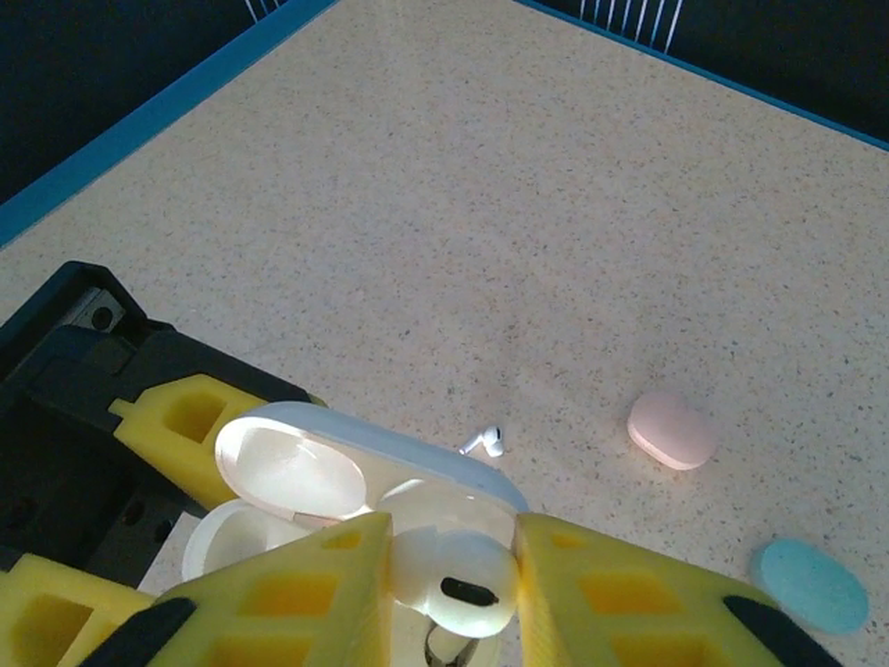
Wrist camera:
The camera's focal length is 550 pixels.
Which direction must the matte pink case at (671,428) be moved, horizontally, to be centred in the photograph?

left

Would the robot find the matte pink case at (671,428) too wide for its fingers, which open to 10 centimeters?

no

